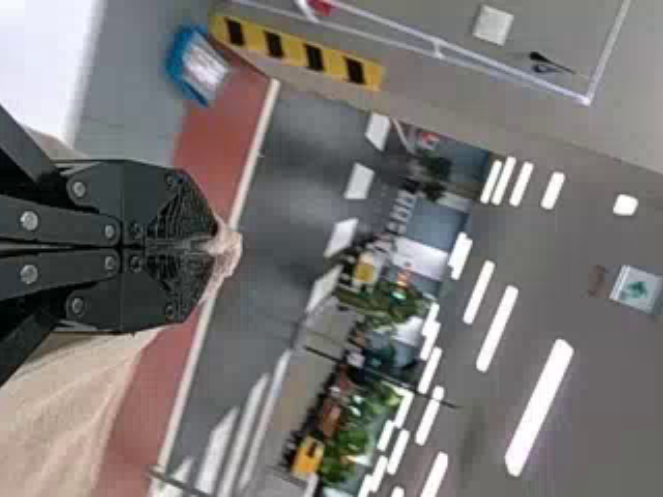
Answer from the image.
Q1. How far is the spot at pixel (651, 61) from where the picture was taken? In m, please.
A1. 1.612

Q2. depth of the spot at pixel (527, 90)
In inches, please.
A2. 67.9

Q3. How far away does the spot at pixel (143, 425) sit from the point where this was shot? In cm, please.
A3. 287.4

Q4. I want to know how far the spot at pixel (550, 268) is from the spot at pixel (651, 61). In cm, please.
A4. 355.4

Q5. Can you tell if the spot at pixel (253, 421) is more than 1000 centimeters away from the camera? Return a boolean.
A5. false

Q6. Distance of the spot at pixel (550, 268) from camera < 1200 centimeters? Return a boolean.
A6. true

